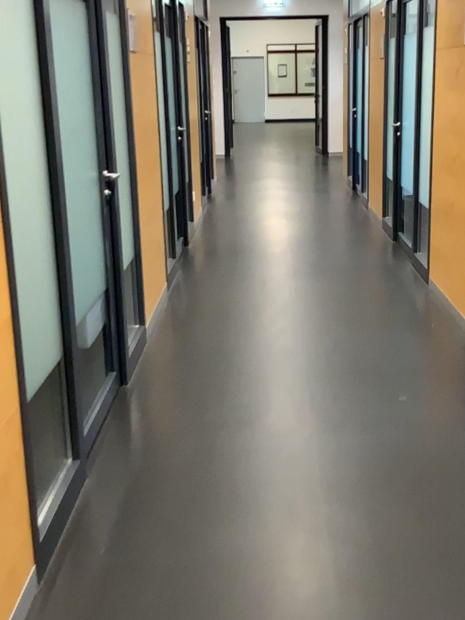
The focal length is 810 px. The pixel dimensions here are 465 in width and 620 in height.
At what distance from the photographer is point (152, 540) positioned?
2.63 meters

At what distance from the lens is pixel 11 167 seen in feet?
7.40

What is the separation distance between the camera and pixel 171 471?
307cm

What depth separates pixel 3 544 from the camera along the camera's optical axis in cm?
216

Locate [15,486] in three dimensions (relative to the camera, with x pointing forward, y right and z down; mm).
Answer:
(2267, -587, 478)

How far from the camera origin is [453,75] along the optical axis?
4419 millimetres

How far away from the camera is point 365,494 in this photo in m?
2.84

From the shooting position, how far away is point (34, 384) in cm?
250

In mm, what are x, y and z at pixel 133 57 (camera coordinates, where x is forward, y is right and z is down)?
(4092, -508, -1293)

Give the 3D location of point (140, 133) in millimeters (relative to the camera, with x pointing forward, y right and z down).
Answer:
(4282, -488, -941)

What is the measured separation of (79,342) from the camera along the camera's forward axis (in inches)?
120

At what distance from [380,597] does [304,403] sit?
1.39 metres

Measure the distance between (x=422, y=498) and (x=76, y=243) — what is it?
5.17 feet

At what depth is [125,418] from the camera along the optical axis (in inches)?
141

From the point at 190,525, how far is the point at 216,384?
1248 millimetres
